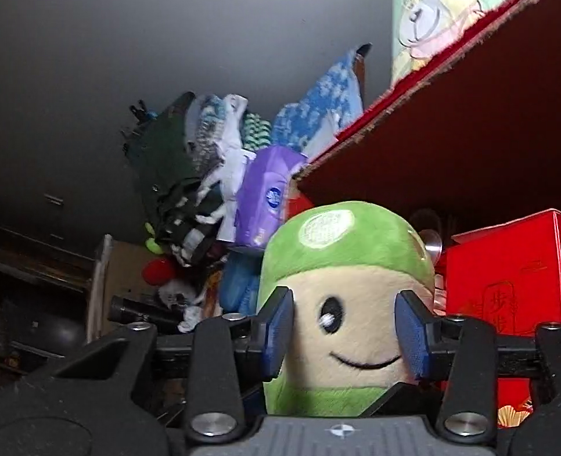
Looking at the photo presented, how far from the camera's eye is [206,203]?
27.73 inches

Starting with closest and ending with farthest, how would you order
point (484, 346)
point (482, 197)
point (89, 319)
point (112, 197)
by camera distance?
point (484, 346), point (482, 197), point (89, 319), point (112, 197)

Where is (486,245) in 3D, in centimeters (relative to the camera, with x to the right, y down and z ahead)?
(11.4, 1.1, 22.4)

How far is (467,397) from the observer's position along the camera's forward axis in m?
0.063

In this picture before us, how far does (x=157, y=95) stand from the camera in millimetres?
912

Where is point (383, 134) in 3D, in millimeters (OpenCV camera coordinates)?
(55, -50, 224)

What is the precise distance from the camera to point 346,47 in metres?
0.708

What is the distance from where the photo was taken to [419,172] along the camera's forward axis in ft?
0.806

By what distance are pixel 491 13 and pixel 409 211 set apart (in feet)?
0.511

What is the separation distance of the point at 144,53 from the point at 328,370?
32.13 inches

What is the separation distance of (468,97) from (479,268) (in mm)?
97

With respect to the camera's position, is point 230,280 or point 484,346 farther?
point 230,280

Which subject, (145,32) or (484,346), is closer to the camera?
(484,346)

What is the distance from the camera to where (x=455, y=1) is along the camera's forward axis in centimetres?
38.6

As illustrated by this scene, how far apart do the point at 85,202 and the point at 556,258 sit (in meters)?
1.632

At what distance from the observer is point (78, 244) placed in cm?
210.5

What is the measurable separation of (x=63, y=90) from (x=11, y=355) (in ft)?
11.516

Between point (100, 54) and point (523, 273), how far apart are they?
2.873 feet

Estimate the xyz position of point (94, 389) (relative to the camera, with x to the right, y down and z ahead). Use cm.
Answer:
(-3.3, 2.8, 6.6)

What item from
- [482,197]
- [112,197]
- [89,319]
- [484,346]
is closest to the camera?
[484,346]

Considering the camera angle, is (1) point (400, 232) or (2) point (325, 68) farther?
(2) point (325, 68)

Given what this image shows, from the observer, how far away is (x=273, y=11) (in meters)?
0.656

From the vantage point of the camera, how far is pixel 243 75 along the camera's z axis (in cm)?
81.9
